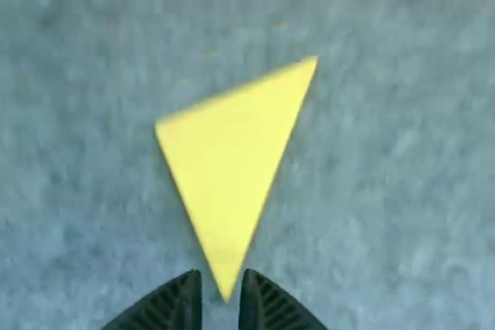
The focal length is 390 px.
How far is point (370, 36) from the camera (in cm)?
16.5
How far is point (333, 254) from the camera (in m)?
0.15
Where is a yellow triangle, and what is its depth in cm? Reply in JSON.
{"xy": [223, 145], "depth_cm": 15.7}
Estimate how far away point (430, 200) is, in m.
0.15
